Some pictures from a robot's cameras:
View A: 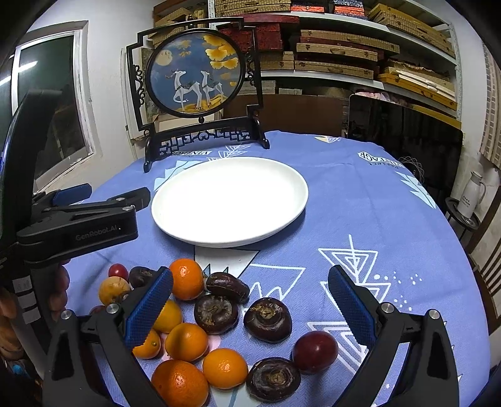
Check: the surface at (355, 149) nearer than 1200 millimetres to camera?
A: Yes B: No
A: Yes
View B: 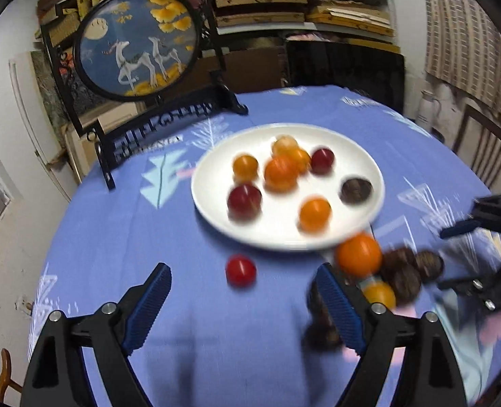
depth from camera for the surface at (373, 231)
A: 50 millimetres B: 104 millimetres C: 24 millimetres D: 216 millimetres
D: 216 millimetres
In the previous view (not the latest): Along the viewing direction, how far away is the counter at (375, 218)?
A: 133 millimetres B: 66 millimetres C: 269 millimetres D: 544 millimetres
C: 269 millimetres
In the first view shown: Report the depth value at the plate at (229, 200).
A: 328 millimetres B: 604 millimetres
A: 328 millimetres
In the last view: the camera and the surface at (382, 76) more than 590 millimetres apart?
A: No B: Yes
B: Yes
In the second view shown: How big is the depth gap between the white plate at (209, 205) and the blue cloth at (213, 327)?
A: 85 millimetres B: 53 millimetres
A: 85 millimetres
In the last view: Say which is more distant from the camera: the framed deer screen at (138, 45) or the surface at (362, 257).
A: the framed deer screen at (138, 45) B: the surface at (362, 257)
A: the framed deer screen at (138, 45)
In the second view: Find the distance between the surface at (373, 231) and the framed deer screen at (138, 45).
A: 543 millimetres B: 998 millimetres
A: 543 millimetres
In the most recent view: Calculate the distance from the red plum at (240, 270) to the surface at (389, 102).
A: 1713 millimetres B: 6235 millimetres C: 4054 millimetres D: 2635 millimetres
A: 1713 millimetres
